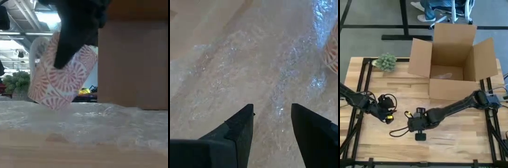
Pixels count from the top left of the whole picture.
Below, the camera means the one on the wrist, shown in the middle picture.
### lateral offset of the wrap at (x=221, y=79) from the gripper fingers?
Left 54 mm

### How much reach is still needed along the approach axis to get level with the wrap at (x=221, y=79)?
~94 mm

